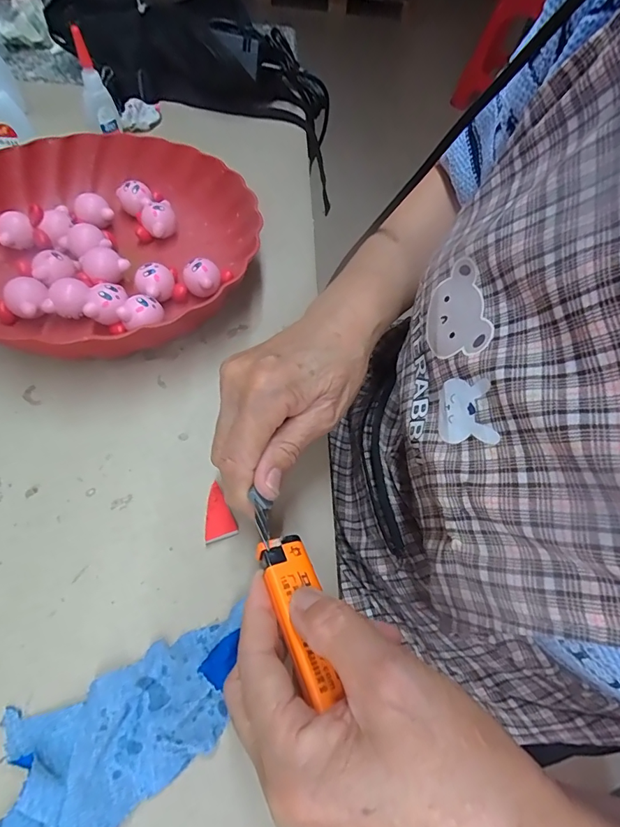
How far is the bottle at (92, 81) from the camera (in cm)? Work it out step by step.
Edges: (76, 25), (108, 133)
True size ≈ 11.2 cm
Size in the image = √((108 − 76)² + (133 − 25)²) = 113 px
Focal length ≈ 430 px
Distance from the camera = focal length × true size ÷ size in the image = 430 × 11.2 ÷ 113 = 42.6 cm
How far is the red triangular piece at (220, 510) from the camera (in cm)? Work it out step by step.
Edges: (213, 481), (232, 535)
True size ≈ 3.4 cm
Size in the image = √((232 − 213)² + (535 − 481)²) = 57 px
Distance from the camera = focal length × true size ÷ size in the image = 430 × 3.4 ÷ 57 = 25.6 cm
